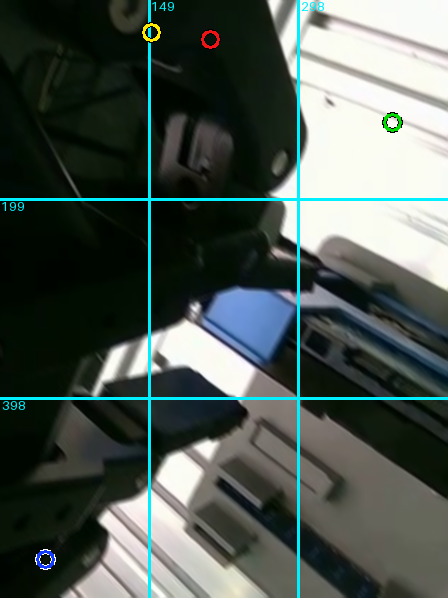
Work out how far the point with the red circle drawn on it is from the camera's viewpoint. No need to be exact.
roughly 8 cm
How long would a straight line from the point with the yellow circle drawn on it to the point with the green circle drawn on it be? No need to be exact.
roughly 27 cm
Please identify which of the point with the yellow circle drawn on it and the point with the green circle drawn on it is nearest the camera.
the point with the yellow circle drawn on it
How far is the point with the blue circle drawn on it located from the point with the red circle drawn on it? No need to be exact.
roughly 10 cm
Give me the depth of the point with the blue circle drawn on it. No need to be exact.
roughly 11 cm
